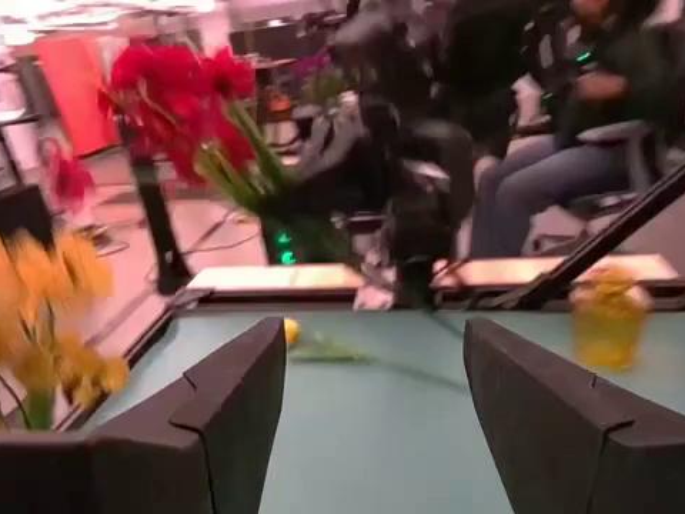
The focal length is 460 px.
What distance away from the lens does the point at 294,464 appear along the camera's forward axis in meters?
0.432

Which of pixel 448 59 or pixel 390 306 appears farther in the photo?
pixel 390 306

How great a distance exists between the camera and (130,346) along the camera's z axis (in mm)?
620

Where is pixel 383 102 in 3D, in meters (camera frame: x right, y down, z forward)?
(0.024, -0.092, 0.274)

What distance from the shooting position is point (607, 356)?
1.615ft

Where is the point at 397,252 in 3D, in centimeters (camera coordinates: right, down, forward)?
(6.9, -0.6, 58.2)

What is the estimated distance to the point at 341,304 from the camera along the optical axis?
0.675 meters

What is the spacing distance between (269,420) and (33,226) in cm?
384.8

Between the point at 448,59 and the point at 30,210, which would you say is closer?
the point at 448,59

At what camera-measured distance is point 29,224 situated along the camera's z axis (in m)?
3.224

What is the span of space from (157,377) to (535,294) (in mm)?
489

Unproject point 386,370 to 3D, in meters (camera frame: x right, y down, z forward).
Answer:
(0.050, 0.132, 0.537)

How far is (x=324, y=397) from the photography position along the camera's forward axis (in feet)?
1.664

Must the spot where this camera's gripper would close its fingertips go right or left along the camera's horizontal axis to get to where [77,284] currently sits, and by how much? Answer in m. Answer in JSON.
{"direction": "left", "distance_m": 0.119}

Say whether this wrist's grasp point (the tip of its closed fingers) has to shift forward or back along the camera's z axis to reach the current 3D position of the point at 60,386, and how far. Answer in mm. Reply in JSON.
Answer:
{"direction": "forward", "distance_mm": 102}

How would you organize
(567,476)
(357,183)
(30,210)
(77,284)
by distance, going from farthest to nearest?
(30,210)
(357,183)
(77,284)
(567,476)

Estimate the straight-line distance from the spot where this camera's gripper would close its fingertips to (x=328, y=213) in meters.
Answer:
0.186

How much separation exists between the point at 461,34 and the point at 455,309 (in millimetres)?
404

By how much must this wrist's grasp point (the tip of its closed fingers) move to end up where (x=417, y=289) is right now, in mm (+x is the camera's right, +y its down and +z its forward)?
(91, 23, 509)

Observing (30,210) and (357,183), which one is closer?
(357,183)

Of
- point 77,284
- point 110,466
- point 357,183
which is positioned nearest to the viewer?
point 110,466

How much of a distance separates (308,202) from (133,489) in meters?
0.247

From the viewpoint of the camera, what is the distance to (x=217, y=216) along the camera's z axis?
3693mm

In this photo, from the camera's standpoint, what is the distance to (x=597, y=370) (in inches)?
19.42

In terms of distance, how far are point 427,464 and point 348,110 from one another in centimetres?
31.4

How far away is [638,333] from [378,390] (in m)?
0.278

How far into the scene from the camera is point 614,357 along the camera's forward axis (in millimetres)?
490
